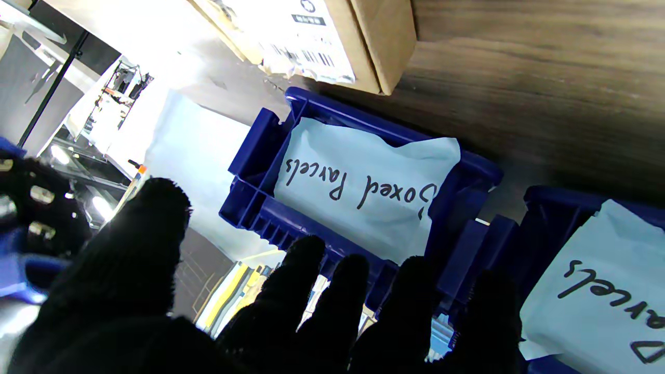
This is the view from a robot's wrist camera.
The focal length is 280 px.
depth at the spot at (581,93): 0.121 m
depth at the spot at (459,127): 0.198 m
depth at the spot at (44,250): 0.187 m
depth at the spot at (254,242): 0.659 m
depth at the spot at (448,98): 0.174 m
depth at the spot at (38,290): 0.181 m
